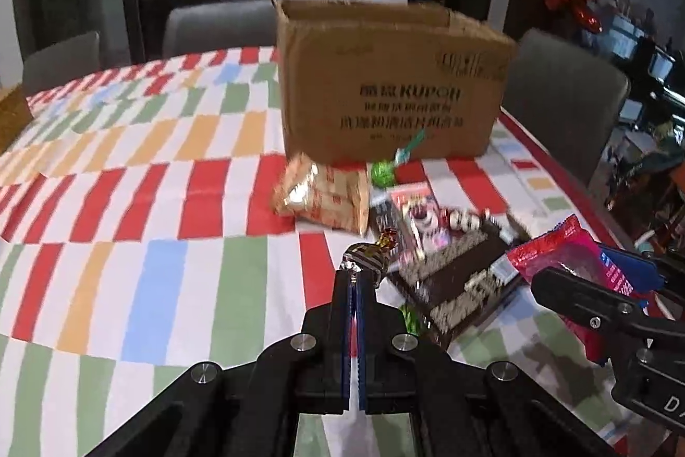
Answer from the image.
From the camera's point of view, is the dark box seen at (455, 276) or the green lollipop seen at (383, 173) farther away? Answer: green lollipop
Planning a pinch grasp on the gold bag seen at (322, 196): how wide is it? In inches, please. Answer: 1.9
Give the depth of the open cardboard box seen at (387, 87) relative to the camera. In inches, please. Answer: 11.0
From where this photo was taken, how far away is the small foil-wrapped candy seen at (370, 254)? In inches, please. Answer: 6.0
